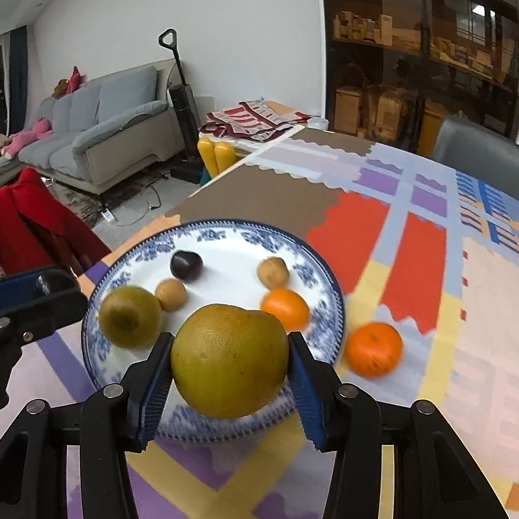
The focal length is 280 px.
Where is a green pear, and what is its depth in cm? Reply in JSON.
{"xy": [130, 317], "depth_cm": 17.9}
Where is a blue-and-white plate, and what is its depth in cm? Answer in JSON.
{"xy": [320, 265], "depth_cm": 23.2}
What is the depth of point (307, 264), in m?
0.237
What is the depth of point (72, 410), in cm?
6.7
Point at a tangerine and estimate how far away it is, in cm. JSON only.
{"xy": [285, 308], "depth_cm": 18.8}
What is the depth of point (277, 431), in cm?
15.2
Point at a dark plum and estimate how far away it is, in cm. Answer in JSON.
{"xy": [186, 264], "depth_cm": 23.5}
